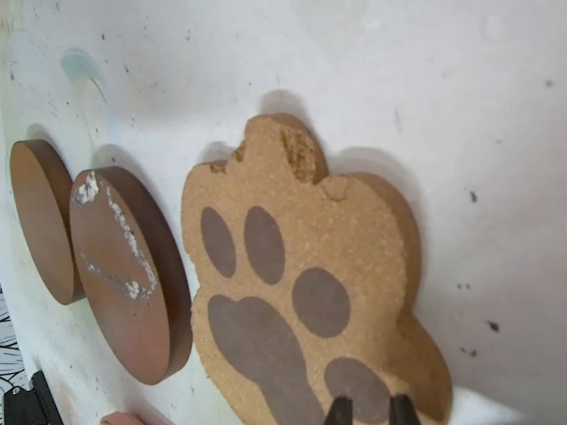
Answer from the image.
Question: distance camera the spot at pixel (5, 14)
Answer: ~30.0 cm

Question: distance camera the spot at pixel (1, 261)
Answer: ~53.6 cm

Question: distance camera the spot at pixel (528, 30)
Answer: ~6.3 cm

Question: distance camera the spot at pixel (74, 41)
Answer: ~22.6 cm

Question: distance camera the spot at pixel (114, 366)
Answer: ~31.5 cm

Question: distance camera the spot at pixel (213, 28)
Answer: ~13.4 cm

